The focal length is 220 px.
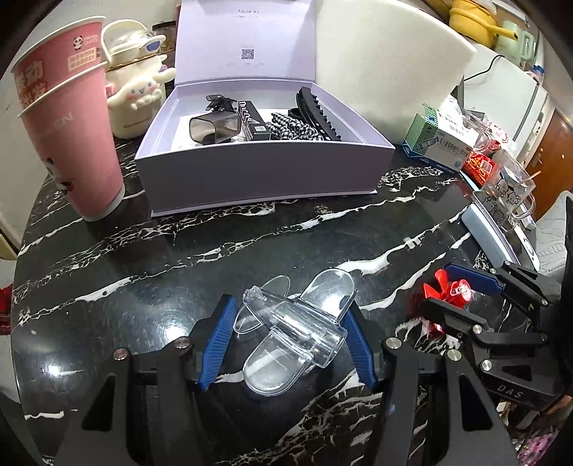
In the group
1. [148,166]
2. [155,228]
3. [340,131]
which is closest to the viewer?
[148,166]

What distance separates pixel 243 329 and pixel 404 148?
0.368 meters

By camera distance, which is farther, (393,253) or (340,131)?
(340,131)

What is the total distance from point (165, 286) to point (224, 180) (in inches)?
3.52

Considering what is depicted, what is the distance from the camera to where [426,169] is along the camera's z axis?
0.288 m

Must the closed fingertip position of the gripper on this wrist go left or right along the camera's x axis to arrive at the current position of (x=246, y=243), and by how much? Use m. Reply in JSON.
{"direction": "left", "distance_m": 0.029}

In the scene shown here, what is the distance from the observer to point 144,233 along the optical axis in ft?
0.507

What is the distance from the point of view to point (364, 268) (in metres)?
0.163

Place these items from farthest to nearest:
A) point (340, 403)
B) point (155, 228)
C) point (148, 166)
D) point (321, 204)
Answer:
point (321, 204) > point (155, 228) > point (148, 166) > point (340, 403)

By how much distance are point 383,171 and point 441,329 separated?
155 millimetres

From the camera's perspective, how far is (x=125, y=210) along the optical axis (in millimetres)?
165

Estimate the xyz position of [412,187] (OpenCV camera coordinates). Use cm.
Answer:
(16.5, -7.2, 24.5)

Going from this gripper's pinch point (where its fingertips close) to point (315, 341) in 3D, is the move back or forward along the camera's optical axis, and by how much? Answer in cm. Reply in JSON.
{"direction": "back", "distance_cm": 3.7}

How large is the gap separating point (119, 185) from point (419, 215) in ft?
1.035

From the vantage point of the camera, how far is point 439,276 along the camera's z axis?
147 millimetres

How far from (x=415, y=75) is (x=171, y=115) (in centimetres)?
34.7

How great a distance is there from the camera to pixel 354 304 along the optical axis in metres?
0.106

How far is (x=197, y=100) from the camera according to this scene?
0.879ft

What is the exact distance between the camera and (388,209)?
209 mm

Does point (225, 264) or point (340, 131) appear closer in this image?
point (225, 264)

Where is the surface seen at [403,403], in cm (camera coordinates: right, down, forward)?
(3.5, 4.7, 4.5)

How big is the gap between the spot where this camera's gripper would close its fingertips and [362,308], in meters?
0.056

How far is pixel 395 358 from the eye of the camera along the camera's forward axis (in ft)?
0.216

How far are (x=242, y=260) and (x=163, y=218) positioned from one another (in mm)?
81

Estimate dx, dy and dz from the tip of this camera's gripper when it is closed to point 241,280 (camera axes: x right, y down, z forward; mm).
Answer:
(-29, -9, 14)

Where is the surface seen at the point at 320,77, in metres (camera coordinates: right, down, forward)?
(0.057, -0.269, 0.282)

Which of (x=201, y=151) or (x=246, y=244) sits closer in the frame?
(x=201, y=151)
